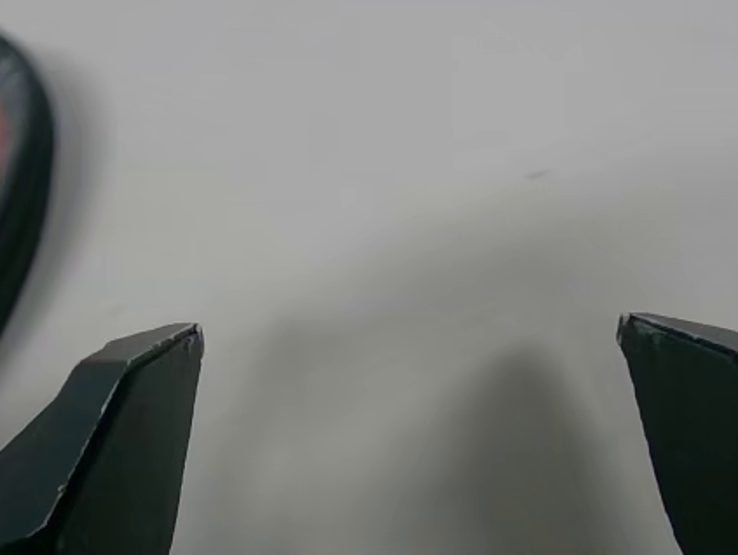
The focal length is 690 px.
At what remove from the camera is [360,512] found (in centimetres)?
10.7

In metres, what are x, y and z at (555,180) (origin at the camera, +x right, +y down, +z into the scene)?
(0.037, -0.019, 0.140)

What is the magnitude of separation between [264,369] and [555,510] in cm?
5.4

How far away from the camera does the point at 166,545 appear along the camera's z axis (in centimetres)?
8.3

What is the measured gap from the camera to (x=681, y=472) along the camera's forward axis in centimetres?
8.7

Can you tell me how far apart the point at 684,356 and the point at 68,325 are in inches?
4.29

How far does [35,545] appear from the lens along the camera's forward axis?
5.6 centimetres

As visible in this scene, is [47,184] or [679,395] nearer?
[679,395]

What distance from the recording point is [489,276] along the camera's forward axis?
12.8 cm

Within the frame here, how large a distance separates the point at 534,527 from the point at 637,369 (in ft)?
0.09

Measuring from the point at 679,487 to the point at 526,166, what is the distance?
7.4 centimetres

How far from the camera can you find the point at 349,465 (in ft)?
0.37

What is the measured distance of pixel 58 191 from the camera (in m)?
0.16

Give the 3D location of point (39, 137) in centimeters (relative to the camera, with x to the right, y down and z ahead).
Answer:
(-7.4, -3.1, 14.9)

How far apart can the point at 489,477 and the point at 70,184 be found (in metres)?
0.12

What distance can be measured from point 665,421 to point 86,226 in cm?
12.1

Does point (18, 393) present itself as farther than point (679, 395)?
Yes

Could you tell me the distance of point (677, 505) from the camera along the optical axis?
0.09 meters

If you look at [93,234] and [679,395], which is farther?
[93,234]

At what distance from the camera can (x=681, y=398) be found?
0.286 feet

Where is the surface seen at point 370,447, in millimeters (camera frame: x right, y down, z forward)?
(0, 28, 113)
